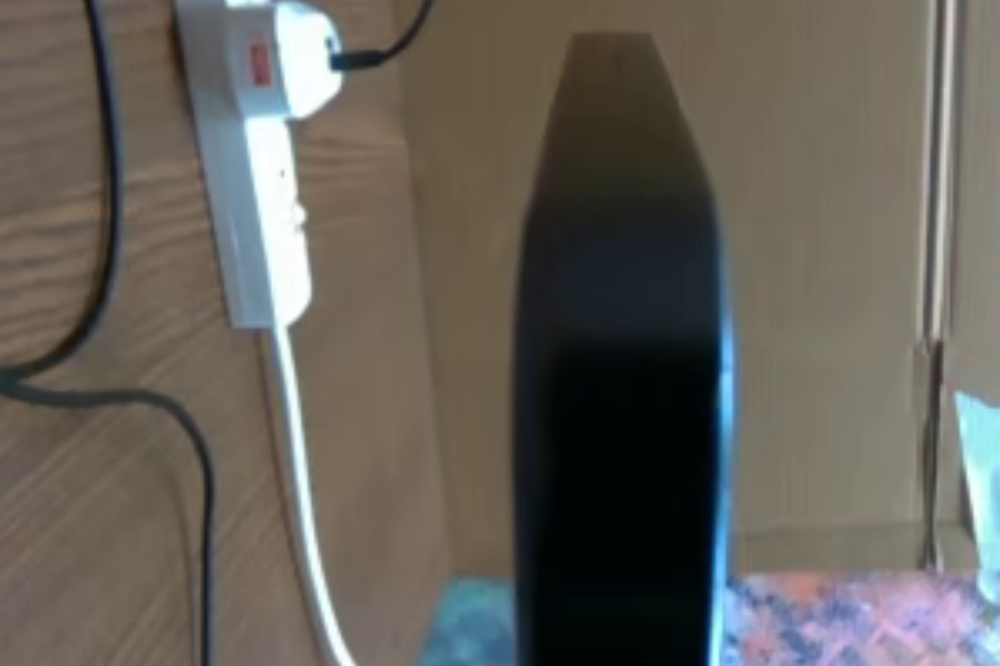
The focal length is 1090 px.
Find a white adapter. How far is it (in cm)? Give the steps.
Pixel: (259, 38)
Edge pixels: (191, 107), (339, 82)
Apparent size = √((339 - 191)² + (107 - 82)²) = 150 px
Physical size ≈ 6.7 cm
Distance from the camera = focal length × physical size / apparent size = 1090 × 6.7 / 150 = 48.7 cm
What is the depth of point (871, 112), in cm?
87.5
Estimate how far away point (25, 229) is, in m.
0.363
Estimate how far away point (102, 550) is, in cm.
40.5
